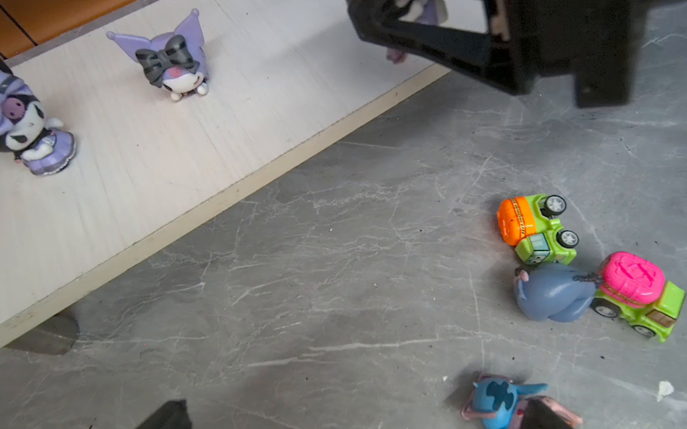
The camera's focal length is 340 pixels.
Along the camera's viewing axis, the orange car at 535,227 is 22.1 cm out.
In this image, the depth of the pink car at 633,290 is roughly 19.0 cm.
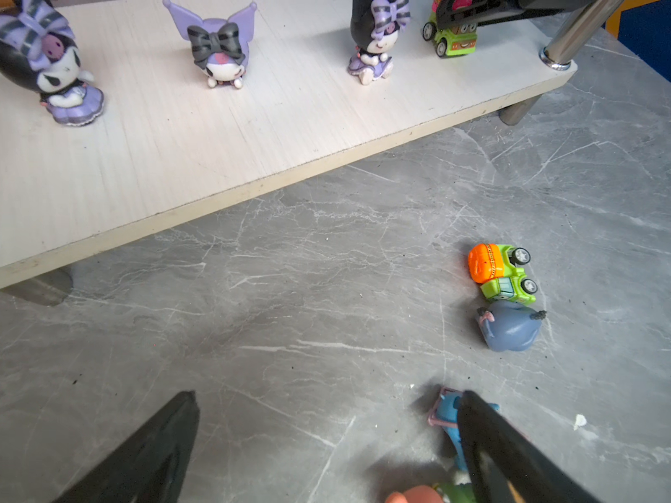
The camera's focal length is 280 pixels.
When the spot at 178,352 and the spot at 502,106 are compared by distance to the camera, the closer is the spot at 178,352.
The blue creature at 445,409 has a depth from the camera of 18.4 cm.
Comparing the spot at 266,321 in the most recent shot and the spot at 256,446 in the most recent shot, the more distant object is the spot at 266,321 in the most recent shot.
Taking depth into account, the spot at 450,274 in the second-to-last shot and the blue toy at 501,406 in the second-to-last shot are 8.3 cm apart.
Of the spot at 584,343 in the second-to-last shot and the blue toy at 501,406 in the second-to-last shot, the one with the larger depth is the spot at 584,343 in the second-to-last shot.
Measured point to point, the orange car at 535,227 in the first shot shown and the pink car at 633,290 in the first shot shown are 6.0 cm apart.
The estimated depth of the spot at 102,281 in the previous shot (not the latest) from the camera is 20.0 cm.
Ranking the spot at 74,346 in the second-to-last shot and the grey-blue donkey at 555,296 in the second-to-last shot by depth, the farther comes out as the spot at 74,346 in the second-to-last shot.
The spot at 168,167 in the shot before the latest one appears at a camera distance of 21.8 cm.
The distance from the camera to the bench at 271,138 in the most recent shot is 19.0 cm.
